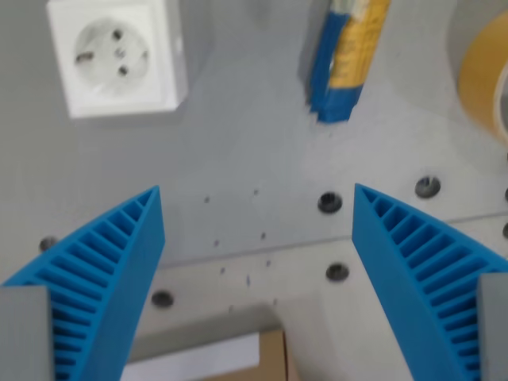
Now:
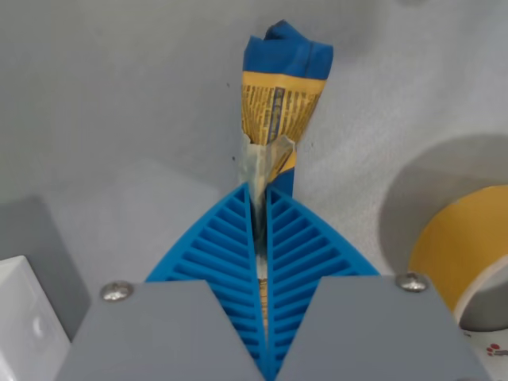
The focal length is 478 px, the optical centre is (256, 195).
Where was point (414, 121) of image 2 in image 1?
out of view
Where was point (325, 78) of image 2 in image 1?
out of view
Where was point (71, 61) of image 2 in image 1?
out of view
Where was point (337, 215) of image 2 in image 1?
[405, 11]
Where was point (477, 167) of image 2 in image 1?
out of view
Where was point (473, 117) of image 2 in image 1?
out of view
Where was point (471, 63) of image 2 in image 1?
out of view
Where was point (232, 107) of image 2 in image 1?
out of view
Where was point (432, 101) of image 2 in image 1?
out of view
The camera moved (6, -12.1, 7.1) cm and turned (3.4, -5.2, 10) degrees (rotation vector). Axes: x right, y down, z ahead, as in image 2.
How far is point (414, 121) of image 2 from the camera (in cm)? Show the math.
Same point in image 1: out of view, so can't triangulate
Estimated depth ≈ 20.7 cm
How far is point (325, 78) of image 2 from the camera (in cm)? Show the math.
Same point in image 1: out of view, so can't triangulate
Estimated depth ≈ 16.1 cm
